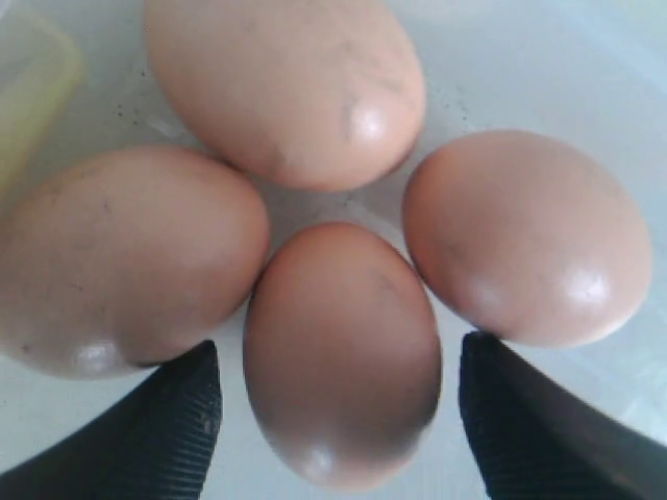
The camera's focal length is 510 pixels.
Q: Work out whether the point at <118, 119> or the point at <83, 181> is the more distant one.
A: The point at <118, 119>
Q: Can you tell how far the point at <540, 175> is from the camera?
A: 4.1 in
Q: Is distance camera to the point at <491, 260> smaller than 6.8 in?
A: Yes
